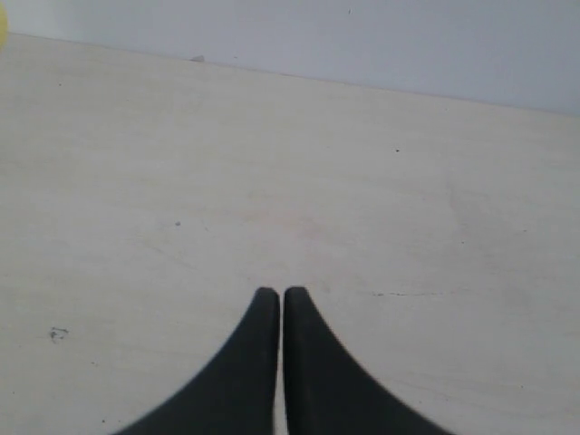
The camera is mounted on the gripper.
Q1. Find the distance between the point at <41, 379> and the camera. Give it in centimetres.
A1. 27 cm.

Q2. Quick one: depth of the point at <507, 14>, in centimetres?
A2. 56 cm.

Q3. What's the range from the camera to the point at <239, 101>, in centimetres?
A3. 57 cm.

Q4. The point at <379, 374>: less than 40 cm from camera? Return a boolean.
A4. True

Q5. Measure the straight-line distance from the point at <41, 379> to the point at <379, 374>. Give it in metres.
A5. 0.21 m.

